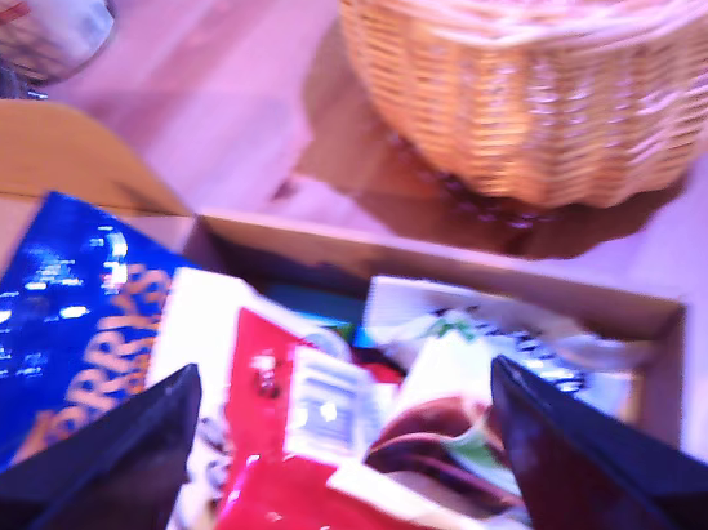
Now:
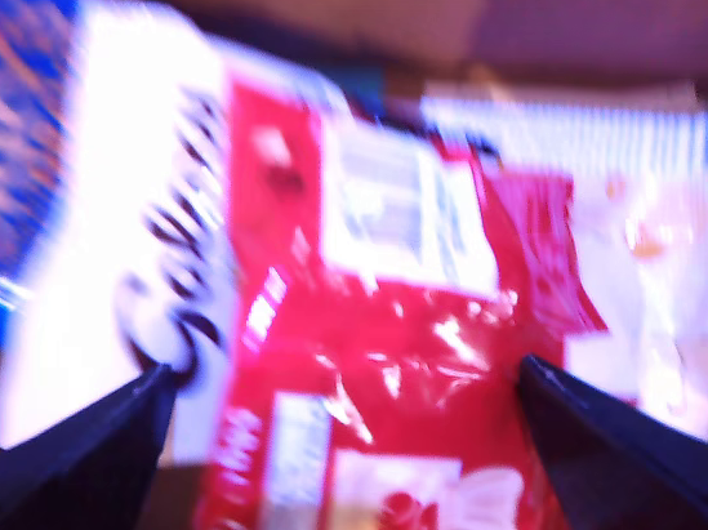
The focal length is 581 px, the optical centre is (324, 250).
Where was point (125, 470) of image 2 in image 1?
on the gripper
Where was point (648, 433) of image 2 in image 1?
on the gripper
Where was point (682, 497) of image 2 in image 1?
on the gripper
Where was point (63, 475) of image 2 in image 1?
on the gripper
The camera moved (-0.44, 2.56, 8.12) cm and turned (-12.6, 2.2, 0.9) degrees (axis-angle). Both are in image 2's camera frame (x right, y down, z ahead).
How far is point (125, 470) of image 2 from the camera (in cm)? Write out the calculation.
In image 1: it moves with the camera, so can't triangulate
Estimated depth ≈ 10.8 cm
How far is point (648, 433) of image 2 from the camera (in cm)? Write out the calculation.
In image 1: it moves with the camera, so can't triangulate
Estimated depth ≈ 9.3 cm
